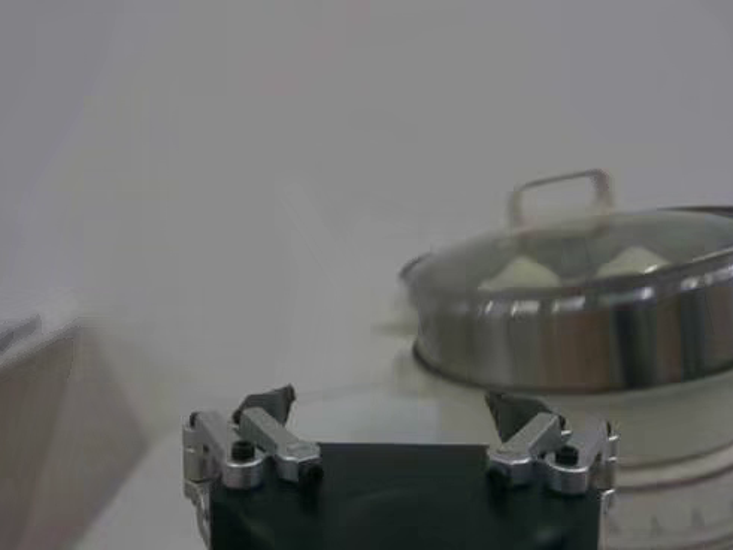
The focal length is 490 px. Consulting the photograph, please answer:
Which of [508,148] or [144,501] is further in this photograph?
[508,148]

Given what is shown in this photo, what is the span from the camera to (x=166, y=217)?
28.68 inches

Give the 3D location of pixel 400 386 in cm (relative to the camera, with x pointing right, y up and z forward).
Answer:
(4.3, -13.9, 61.4)

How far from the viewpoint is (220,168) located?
0.716 metres

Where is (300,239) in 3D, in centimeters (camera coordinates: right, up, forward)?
(-9.7, 5.1, 72.9)

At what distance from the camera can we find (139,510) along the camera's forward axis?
0.443 meters

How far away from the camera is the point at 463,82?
689 millimetres

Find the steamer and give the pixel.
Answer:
[606, 322]

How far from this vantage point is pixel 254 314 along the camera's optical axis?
0.747 m

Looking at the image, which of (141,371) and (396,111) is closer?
(396,111)

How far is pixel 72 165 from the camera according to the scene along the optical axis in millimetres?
720

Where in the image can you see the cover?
[594, 247]

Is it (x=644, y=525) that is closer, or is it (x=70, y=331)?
(x=644, y=525)

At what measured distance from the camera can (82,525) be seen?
1.412 feet

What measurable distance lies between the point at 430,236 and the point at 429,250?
2.0cm

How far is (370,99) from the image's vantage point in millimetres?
696

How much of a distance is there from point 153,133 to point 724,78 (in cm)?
81.0

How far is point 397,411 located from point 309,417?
10.1 centimetres

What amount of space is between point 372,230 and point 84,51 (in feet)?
1.564
